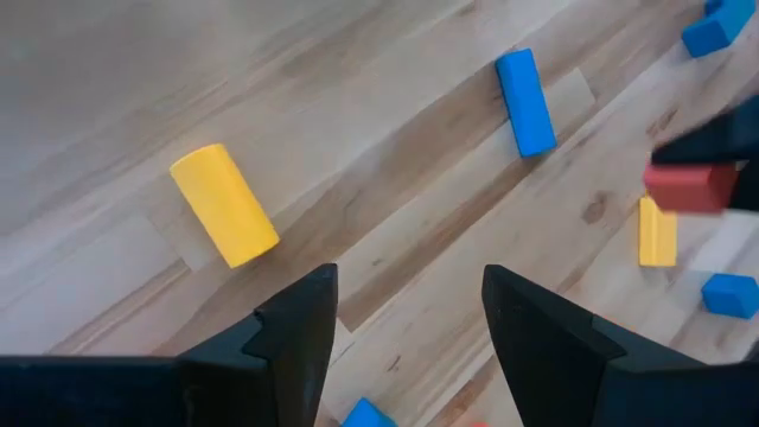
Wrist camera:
By how much, and which way, is the yellow block near (206, 173) off to the side of the gripper? No need to be exact.
left by 10 cm

Is the blue bar block near (713, 33) on the left or right of the gripper as seen in the photo?
right

How far vertically does the blue bar block near (713, 33) sit from the gripper's forward line, in the gripper's own frame? No need to be exact.
up by 9 cm

Gripper vs the yellow block near (206, 173) in the camera picture: move up or move down to point straight at it?
up

